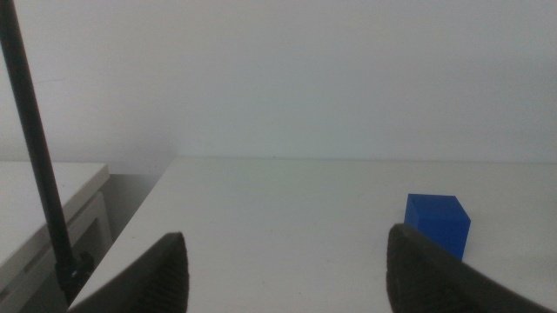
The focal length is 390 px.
Along the approach direction, how far must the gripper still advance to reach the dark thin pole seen at [39, 174]? [metres]
Answer: 0.314 m
how much further does the gripper need to advance to be level with the blue cube seen at [439, 223]
[metres]
Answer: 0.234 m
Left of the end effector or right of it, where's the dark thin pole seen at [39, 174]?
Answer: Left
Left or right: where is the blue cube seen at [439, 223] relative to the jaws?
Answer: Right
